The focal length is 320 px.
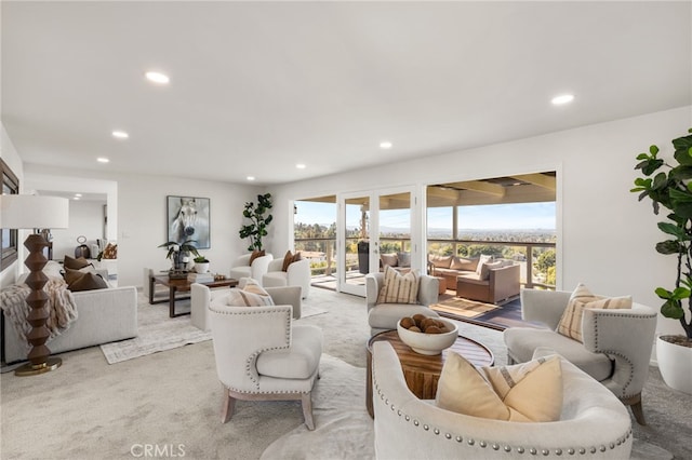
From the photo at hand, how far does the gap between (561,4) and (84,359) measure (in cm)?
446

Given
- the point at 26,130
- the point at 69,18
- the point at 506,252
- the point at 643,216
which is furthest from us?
the point at 506,252

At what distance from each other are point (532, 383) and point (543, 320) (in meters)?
2.06

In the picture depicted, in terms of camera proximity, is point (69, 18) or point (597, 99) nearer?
point (69, 18)

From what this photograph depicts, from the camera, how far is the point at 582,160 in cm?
340

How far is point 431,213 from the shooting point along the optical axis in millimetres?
6391

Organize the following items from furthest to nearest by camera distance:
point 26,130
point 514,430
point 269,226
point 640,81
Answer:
1. point 269,226
2. point 26,130
3. point 640,81
4. point 514,430

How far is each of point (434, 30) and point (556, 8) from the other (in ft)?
1.91

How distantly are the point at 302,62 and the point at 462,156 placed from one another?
2962 millimetres

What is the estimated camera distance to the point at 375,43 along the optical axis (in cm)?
190

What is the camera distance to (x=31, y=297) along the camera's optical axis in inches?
111

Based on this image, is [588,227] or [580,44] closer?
[580,44]

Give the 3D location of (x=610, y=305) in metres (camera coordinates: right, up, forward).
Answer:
(1.79, -0.51, 2.18)

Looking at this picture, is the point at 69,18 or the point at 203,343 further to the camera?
the point at 203,343

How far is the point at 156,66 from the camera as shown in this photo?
217 centimetres

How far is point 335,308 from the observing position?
16.5ft

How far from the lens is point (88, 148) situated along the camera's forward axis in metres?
4.35

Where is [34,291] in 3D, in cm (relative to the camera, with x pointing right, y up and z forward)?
(-274, -54, 283)

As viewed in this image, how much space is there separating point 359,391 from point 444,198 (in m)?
5.41

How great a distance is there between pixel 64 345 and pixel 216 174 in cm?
395

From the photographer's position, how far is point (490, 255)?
669 centimetres

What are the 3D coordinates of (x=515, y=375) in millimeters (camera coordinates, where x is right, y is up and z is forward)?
(550, -472, 1048)

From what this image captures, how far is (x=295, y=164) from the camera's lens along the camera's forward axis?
5414 mm
